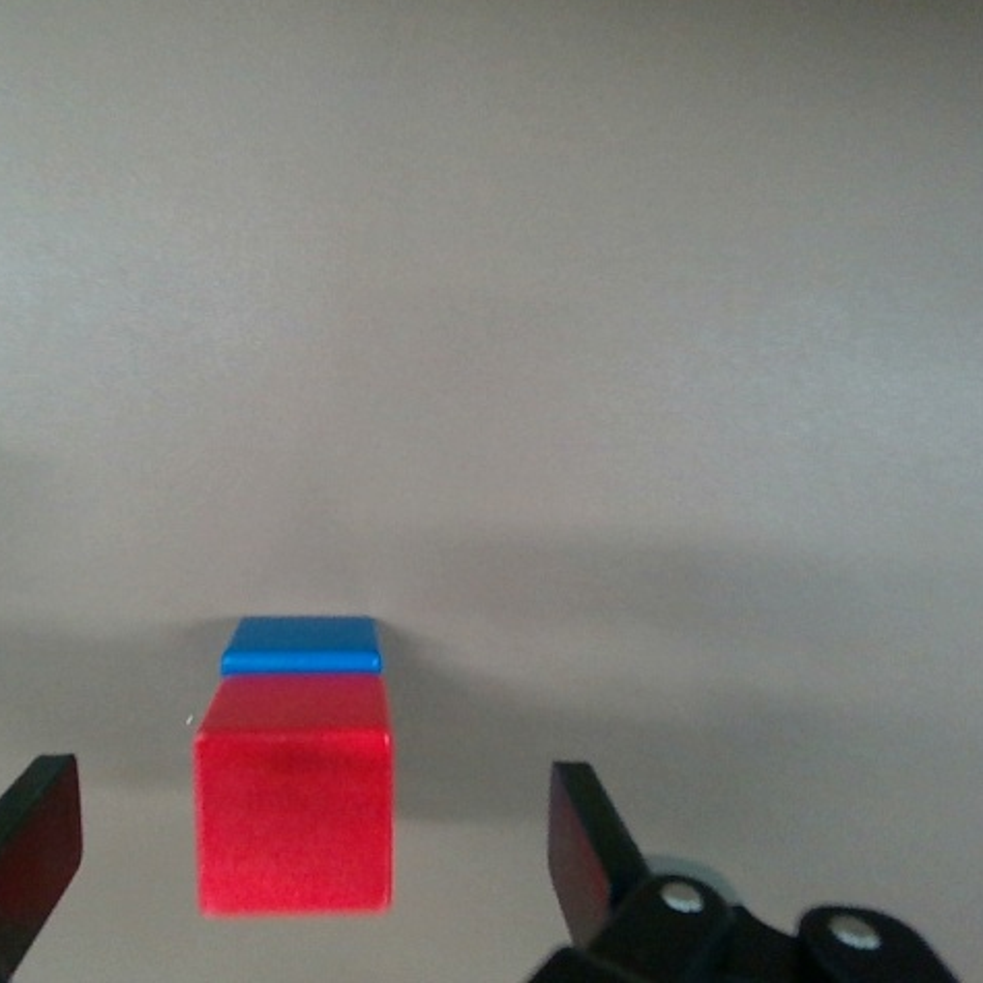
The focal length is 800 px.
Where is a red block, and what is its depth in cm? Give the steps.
Location: (294, 791)
Opposite edges: (293, 675), (293, 911)
Span in pixels = 911 - 675 = 236 px
Physical span ~ 6.3 cm
Depth = focal length * physical span / span in pixels = 800 * 6.3 / 236 = 21.4 cm
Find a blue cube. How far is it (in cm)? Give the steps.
Location: (303, 646)
Opposite edges: (228, 646), (377, 644)
Span in pixels = sqrt((377 - 228)**2 + (646 - 644)**2) = 149 px
Physical span ~ 4.8 cm
Depth = focal length * physical span / span in pixels = 800 * 4.8 / 149 = 25.8 cm
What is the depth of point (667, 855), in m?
0.31
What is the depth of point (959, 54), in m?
0.28
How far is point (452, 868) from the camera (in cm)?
30.8
